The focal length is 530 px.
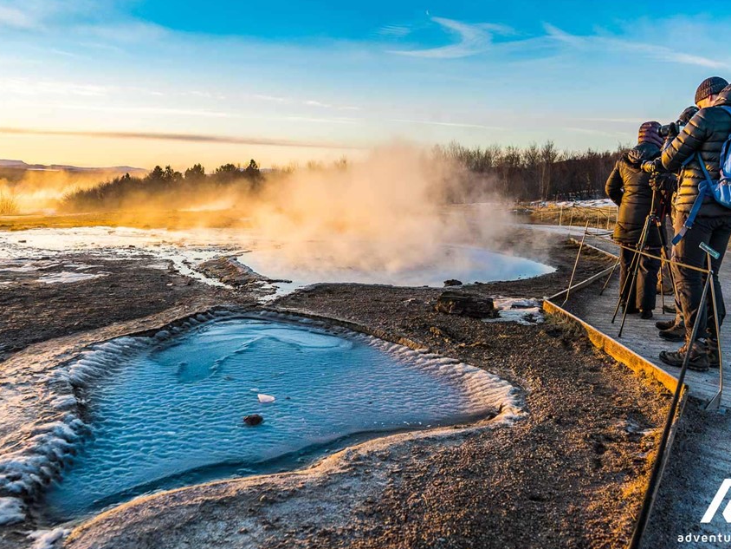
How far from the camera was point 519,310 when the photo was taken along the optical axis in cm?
813

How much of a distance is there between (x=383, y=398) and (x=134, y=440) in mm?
2193

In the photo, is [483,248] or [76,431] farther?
[483,248]

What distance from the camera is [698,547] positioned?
252 centimetres

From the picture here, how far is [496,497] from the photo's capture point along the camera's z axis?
10.2ft

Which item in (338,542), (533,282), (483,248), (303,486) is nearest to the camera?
(338,542)

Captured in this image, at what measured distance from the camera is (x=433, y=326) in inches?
287

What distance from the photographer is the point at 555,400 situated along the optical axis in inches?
185

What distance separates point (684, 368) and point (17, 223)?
3567 cm

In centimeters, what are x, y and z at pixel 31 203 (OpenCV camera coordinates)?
(-3478, -742, 5681)

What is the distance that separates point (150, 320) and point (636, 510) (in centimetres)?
677

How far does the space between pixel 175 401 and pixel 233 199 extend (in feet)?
154

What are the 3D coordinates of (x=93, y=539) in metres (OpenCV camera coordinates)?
(-1.47, 1.43, 2.94)

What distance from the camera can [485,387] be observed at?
528 centimetres

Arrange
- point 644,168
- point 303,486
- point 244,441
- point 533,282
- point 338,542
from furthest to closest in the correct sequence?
1. point 533,282
2. point 644,168
3. point 244,441
4. point 303,486
5. point 338,542

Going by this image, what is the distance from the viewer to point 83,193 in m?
61.9

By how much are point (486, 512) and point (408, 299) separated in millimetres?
5997

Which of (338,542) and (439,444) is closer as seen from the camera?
(338,542)

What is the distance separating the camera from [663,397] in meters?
4.39

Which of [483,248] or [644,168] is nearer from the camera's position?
[644,168]

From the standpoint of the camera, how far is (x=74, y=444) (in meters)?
4.22

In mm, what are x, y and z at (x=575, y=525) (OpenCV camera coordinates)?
(1117, 1330, 2783)

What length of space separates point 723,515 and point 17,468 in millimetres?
4366
